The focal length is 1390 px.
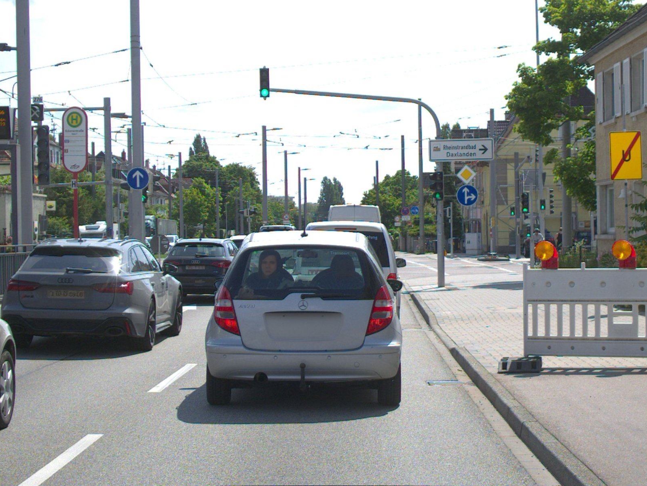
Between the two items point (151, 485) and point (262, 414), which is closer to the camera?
point (151, 485)

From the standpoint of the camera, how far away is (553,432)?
1023cm

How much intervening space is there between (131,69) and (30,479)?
28.3 metres

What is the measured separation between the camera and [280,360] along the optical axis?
11703 millimetres

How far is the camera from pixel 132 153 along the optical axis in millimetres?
36609

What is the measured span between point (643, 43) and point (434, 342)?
15.1m

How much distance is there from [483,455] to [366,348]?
2.23 metres

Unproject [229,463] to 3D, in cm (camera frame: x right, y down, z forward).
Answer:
(-64, 148, 935)

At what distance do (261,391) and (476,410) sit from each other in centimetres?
197

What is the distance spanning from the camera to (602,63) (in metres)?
37.5

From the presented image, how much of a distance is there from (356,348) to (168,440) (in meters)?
2.03

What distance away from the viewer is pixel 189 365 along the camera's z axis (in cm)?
1663

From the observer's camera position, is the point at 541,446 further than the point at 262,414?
No

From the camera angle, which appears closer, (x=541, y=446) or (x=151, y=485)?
(x=151, y=485)

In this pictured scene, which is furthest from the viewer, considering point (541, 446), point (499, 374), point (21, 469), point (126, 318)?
point (126, 318)

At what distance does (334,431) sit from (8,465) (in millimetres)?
2799

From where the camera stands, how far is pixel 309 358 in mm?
11760

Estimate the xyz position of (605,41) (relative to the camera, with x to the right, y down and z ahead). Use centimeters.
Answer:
(809, -572, 3975)

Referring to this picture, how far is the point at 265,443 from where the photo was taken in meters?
10.3

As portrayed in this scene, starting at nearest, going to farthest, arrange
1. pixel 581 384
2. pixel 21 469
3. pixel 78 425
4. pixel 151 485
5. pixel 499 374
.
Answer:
pixel 151 485, pixel 21 469, pixel 78 425, pixel 581 384, pixel 499 374

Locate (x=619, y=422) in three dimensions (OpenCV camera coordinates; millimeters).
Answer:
(2264, 1360, 10594)

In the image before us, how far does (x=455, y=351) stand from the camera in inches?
749

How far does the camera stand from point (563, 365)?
1523 centimetres
